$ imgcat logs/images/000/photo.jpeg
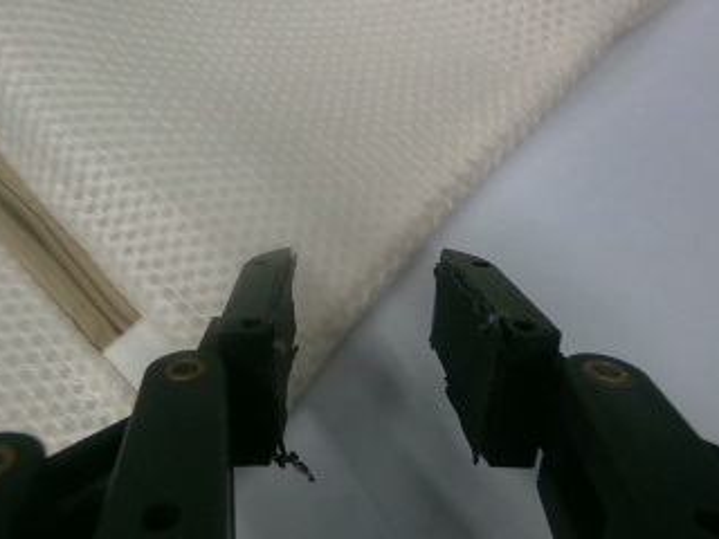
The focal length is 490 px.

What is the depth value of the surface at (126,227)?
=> 0.123 meters
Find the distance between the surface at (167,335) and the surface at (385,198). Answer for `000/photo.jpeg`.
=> 0.071 meters
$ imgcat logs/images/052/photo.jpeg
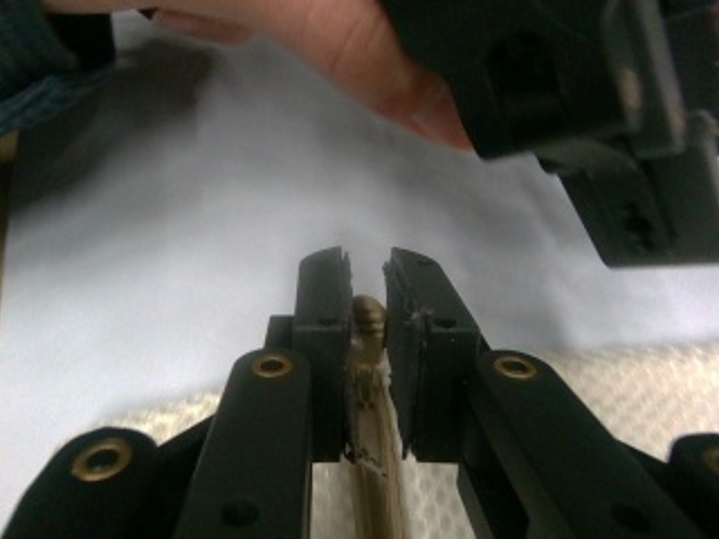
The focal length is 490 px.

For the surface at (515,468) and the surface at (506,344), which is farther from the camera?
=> the surface at (506,344)
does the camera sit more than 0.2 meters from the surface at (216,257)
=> no
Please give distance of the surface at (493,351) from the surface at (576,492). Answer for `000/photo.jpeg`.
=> 0.021 meters
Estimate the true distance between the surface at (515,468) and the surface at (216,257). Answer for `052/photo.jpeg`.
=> 0.103 meters
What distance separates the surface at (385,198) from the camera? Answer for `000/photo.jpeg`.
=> 0.139 meters
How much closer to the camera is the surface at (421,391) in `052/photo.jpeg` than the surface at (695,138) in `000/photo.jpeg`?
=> 0.090 meters
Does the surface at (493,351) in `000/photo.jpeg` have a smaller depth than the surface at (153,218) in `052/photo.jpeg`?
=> yes
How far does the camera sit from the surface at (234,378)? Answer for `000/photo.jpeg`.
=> 0.072 meters
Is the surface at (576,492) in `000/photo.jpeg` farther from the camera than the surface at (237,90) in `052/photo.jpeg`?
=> no
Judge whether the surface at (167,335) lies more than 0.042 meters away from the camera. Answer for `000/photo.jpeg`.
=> yes
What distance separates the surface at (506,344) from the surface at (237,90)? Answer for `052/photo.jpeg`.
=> 0.116 meters
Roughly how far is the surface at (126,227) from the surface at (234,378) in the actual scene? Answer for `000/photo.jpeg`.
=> 0.072 meters
